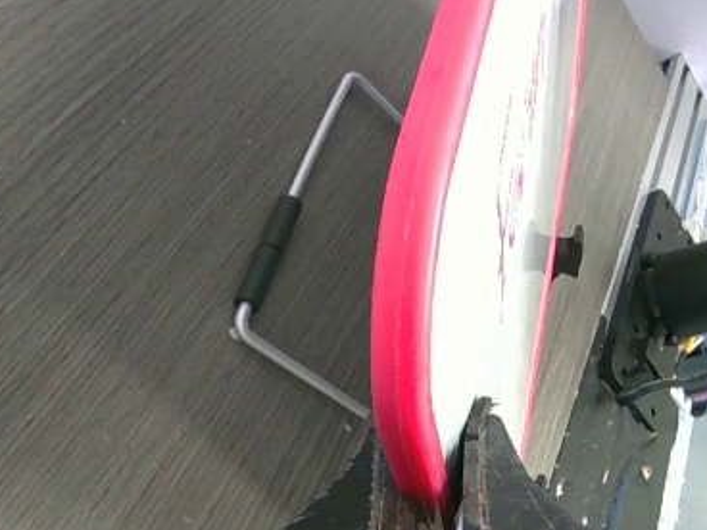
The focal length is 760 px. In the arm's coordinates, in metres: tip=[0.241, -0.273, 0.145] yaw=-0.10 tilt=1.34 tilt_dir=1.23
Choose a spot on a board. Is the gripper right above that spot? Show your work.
Board: pixel (458, 125)
Where the gripper would land: (130, 500)
Offset right in the image ≈ -0.046 m, ignoring height (the point only appears right of the landing spot because of the viewpoint)
Offset up in the image ≈ 0.021 m
Image right, in the arm's axes = (cos(yaw), sin(yaw)) = (cos(-0.10), sin(-0.10)) = (0.995, -0.100)
Image up, in the arm's axes = (-sin(yaw), cos(yaw)) = (0.100, 0.995)
Move = offset right × image right + offset up × image up = -0.046 × (0.995, -0.100) + 0.021 × (0.100, 0.995) = (-0.044, 0.025) m
Target = tip + move = (0.241, -0.273) + (-0.044, 0.025) = (0.197, -0.248) m
Length of the move = √((-0.044)² + 0.025²) = 0.051 m
Lined up (within 0.02 m)? 0.051 ≥ 0.02, so no
